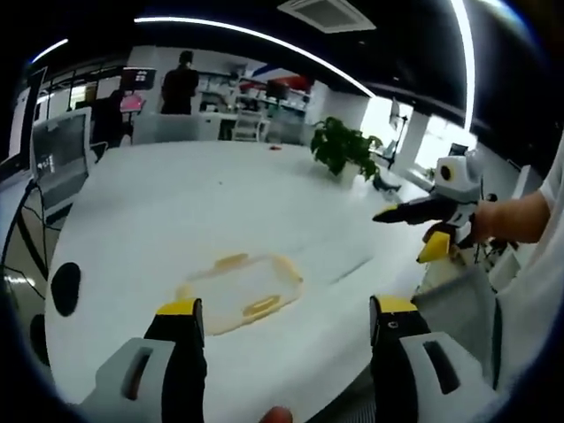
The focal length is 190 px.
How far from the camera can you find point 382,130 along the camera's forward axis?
4.801m

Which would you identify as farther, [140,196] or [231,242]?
[140,196]

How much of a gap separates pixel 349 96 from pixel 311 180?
6159 mm

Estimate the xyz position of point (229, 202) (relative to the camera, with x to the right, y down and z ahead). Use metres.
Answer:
(-0.142, -0.025, 0.497)

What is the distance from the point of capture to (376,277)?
36.2 centimetres

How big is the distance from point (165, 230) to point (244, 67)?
5351mm

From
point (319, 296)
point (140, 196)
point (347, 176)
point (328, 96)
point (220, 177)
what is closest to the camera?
point (319, 296)

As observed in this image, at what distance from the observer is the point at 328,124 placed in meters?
0.823

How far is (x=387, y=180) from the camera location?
125.3 centimetres

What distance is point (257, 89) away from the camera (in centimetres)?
451.3

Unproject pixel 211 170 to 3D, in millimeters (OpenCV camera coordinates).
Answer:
(-267, -155, 662)

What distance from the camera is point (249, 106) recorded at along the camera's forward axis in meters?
4.604

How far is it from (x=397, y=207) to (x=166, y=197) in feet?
1.754

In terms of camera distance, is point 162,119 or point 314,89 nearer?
point 162,119

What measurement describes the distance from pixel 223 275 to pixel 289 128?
3.415 metres

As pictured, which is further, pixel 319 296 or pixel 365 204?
pixel 365 204

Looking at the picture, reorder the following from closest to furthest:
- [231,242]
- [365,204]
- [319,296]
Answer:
[319,296]
[231,242]
[365,204]

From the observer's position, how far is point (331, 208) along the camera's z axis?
1.990ft

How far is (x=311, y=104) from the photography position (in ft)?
17.995

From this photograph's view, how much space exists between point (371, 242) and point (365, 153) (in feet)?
1.563

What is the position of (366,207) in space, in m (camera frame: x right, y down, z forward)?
(0.330, -0.016, 0.687)

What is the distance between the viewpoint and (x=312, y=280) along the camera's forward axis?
0.329 metres

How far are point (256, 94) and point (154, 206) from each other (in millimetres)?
5383
